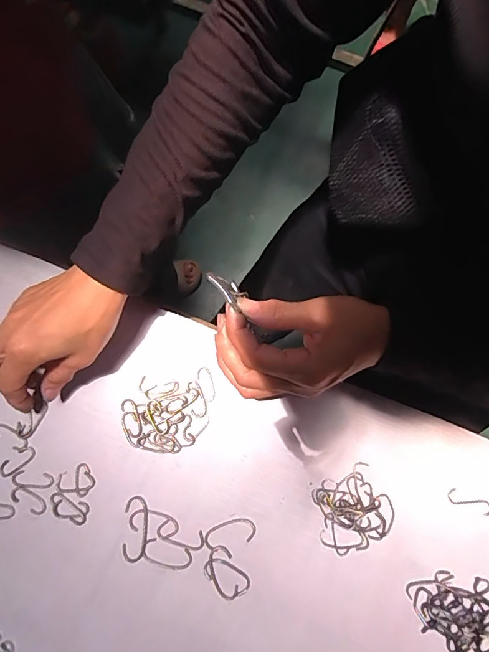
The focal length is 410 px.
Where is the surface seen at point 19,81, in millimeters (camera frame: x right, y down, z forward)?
(-198, -217, 356)

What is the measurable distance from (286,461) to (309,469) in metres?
0.020

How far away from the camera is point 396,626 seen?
327 mm

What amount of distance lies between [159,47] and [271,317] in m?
1.416

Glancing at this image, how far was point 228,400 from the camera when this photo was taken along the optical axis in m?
0.355

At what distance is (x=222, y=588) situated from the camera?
0.333 m

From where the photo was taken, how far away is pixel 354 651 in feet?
1.067

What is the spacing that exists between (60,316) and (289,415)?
19.5 centimetres

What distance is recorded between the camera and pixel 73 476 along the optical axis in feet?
1.146

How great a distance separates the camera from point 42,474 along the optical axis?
1.151 ft

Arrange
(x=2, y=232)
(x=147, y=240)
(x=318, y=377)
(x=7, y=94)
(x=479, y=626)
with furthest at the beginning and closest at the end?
(x=2, y=232), (x=7, y=94), (x=479, y=626), (x=147, y=240), (x=318, y=377)

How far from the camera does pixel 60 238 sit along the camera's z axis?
0.509 m

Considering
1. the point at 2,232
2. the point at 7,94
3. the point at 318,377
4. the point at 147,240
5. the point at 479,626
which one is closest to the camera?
the point at 318,377

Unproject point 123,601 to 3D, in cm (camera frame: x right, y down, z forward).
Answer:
(-9.4, 21.4, 33.3)

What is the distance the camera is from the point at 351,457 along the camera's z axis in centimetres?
34.1

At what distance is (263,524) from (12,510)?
0.672 feet

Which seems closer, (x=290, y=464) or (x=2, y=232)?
(x=290, y=464)

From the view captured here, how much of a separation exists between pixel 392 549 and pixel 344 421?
0.341ft

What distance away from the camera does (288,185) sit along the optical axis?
1189 millimetres

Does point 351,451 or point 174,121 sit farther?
point 351,451

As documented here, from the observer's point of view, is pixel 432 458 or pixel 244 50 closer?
pixel 244 50

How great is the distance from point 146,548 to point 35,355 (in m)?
0.178

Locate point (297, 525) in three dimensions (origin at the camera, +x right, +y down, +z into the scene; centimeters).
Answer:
(4.4, 16.1, 33.8)
